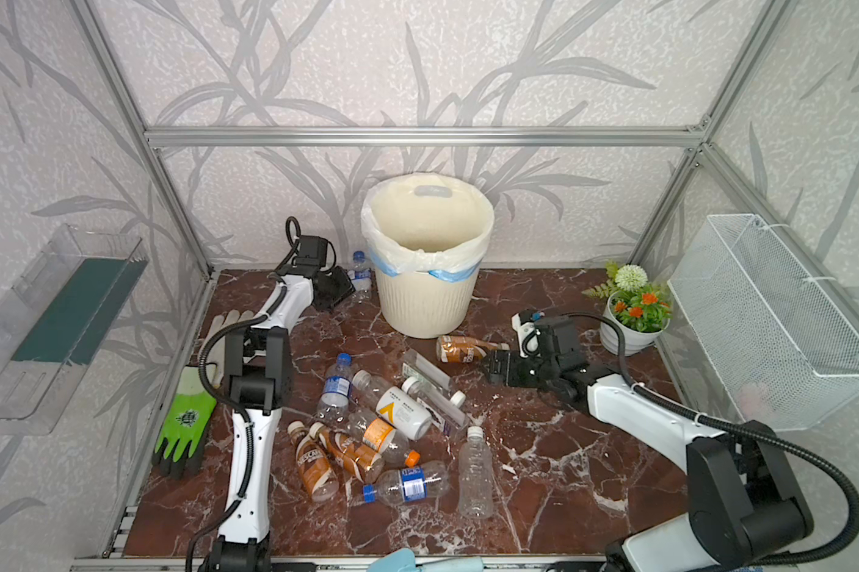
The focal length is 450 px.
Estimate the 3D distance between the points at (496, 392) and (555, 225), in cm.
49.7
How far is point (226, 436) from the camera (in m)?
0.93
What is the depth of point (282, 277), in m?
0.83
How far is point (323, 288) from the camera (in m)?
0.92
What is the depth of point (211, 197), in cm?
111.3
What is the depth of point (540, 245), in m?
1.25
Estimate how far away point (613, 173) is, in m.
1.08
